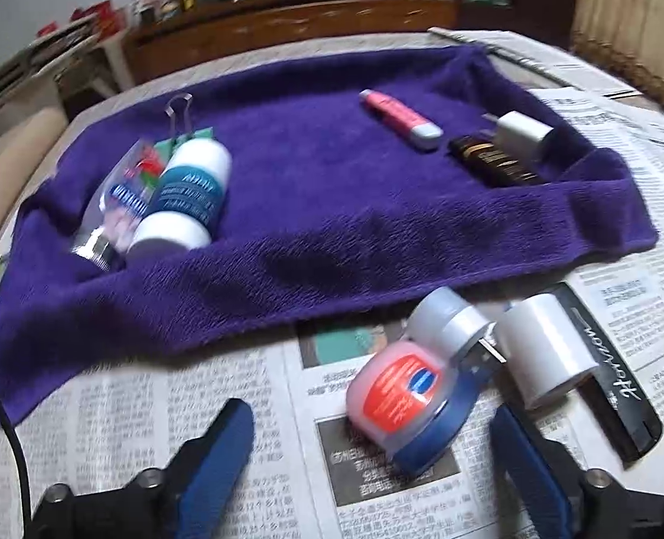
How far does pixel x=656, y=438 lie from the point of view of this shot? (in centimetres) ~8.0 centimetres
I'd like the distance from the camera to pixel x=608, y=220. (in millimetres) ~134 millimetres
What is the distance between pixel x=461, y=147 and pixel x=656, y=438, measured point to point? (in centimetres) ~17.7 centimetres
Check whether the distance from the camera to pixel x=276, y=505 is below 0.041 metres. nope
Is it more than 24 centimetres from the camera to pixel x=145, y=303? nope
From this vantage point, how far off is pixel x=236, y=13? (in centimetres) ~151.3 centimetres
